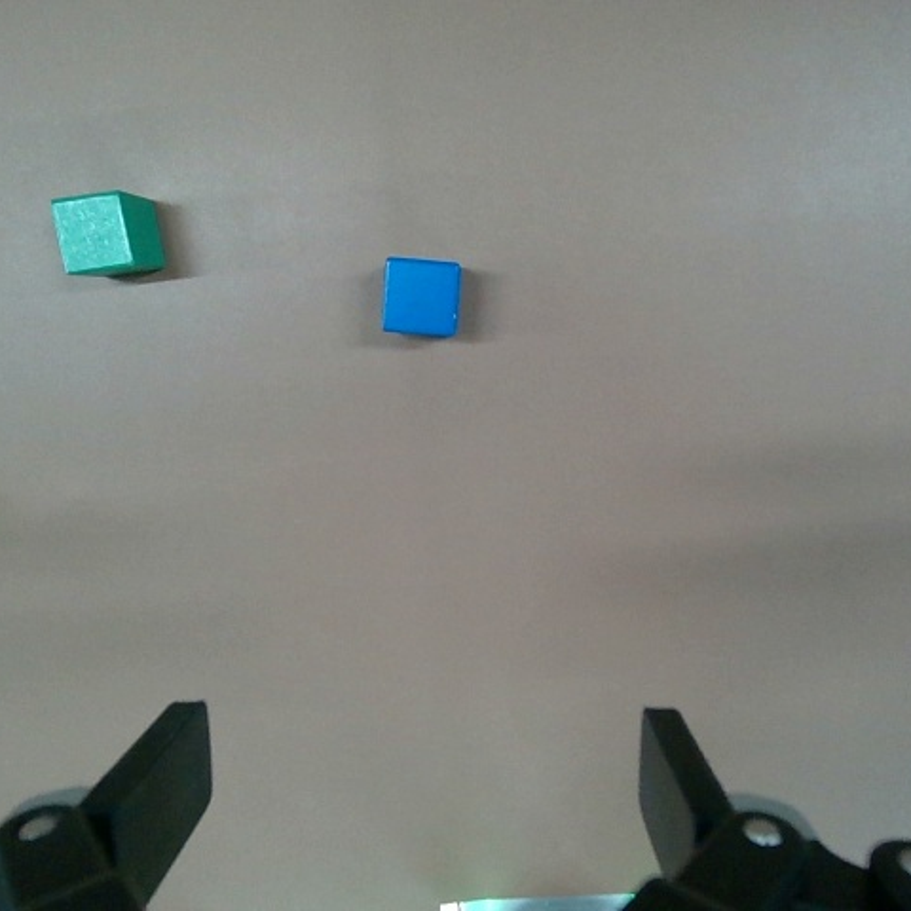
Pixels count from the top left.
To correct an aim that landed on the blue block at column 420, row 285 when the green block at column 107, row 232 was the target, which way in the image should it move, right or left? Return JSON. Answer: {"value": "left"}
Would it be wrong to deny that the green block at column 107, row 232 is to the left of the blue block at column 420, row 285, from the camera's perspective? Return JSON. Answer: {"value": "yes"}
